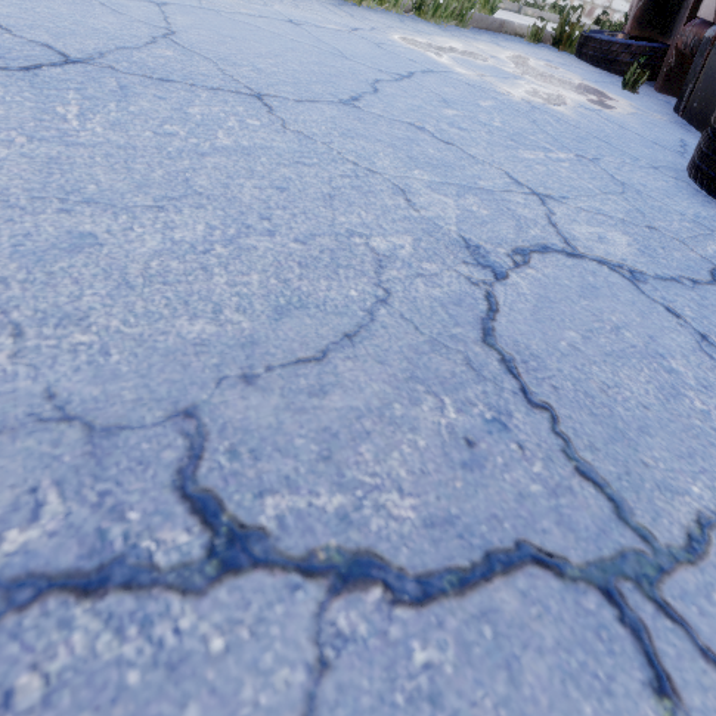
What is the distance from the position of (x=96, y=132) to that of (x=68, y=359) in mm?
876

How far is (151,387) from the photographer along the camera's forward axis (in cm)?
75

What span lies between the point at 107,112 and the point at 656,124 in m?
3.78

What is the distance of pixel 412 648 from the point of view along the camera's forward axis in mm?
554

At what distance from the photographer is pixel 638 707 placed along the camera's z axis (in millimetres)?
552

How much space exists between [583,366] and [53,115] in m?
1.53

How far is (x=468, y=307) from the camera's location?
3.55ft

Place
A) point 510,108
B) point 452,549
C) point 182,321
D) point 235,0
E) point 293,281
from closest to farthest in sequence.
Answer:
point 452,549 → point 182,321 → point 293,281 → point 510,108 → point 235,0

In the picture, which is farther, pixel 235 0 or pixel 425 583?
pixel 235 0

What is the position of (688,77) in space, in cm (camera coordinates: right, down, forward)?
(295, -250, 394)

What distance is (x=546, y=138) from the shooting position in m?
2.37

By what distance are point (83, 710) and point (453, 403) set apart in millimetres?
624

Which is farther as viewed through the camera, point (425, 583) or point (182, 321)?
point (182, 321)

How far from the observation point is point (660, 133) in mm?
3195

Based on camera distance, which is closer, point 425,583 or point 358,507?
point 425,583

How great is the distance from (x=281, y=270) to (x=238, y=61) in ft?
5.27

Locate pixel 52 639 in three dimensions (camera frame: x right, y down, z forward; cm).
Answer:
(-30, 28, 50)

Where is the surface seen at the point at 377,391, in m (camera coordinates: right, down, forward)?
(0.04, 0.06, 0.83)

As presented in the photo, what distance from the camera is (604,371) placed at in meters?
1.01

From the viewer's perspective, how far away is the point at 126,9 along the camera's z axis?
7.56 feet

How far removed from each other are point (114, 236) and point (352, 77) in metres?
1.86

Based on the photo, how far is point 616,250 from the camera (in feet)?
4.96

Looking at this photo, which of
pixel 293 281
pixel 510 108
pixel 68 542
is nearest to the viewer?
pixel 68 542
